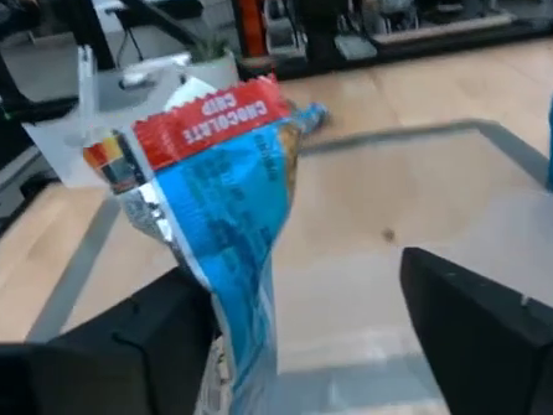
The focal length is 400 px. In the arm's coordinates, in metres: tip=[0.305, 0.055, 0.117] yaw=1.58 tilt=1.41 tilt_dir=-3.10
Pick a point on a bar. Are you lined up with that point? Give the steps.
Bar: pixel (228, 205)
Spot straight below the gripper: (313, 261)
Error right in the picture ≈ -0.014 m
Error up in the picture ≈ -0.016 m (as if seen from straight overhead; perspective puts the point's pixel above the landing spot)
Picture right, in the arm's axes = (cos(yaw), sin(yaw)) = (cos(1.58), sin(1.58)) = (-0.009, 1.000)
Picture up, in the arm's axes = (-sin(yaw), cos(yaw)) = (-1.000, -0.009)
Move = error right × picture right + error up × picture up = -0.014 × (-0.009, 1.000) + (-0.016) × (-1.000, -0.009) = (0.016, -0.014) m
Goal = tip + move = (0.305, 0.055) + (0.016, -0.014) = (0.321, 0.041) m
Length of the move = √(0.016² + (-0.014)²) = 0.021 m
Lined up (within 0.02 m)? 0.021 ≥ 0.02, so no
